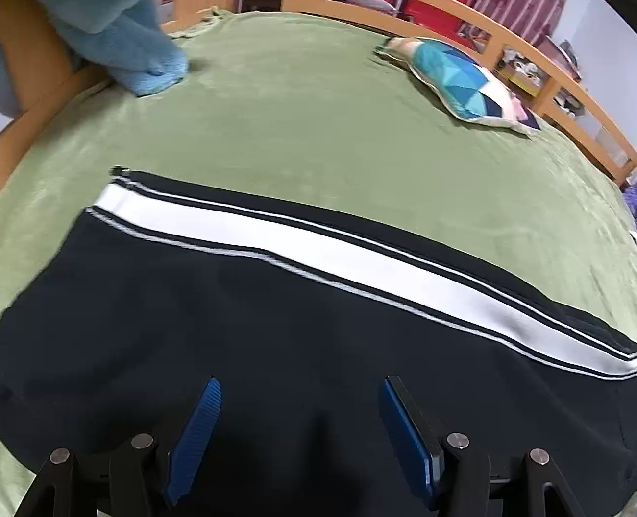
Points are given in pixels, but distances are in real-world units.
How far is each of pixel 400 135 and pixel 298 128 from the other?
0.149 metres

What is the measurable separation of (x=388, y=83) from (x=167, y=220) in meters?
0.527

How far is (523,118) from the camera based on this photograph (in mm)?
555

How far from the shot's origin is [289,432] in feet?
0.487

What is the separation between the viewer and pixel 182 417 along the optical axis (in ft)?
0.249

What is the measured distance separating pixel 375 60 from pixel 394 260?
617 millimetres

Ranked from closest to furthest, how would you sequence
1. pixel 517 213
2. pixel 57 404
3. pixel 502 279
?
pixel 57 404 < pixel 502 279 < pixel 517 213

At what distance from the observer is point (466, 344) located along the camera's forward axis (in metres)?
0.211

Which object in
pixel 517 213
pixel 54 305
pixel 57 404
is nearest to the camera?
pixel 57 404

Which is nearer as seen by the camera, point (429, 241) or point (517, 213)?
point (429, 241)

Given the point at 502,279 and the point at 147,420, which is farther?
the point at 502,279

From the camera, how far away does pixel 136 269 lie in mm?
185

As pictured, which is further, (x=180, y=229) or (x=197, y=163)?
(x=197, y=163)

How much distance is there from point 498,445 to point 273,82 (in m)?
0.545

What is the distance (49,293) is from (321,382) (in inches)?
8.13

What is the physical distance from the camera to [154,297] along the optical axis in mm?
179

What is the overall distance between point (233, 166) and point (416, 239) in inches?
7.50

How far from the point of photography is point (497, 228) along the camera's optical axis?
338mm

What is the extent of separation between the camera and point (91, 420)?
119 millimetres

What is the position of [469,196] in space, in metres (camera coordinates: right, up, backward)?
(0.199, 0.088, -0.360)

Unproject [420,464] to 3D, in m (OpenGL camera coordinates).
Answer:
(0.029, -0.054, -0.064)

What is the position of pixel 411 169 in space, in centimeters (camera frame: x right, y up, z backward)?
(11.5, 11.3, -35.4)

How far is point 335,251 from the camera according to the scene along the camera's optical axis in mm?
232
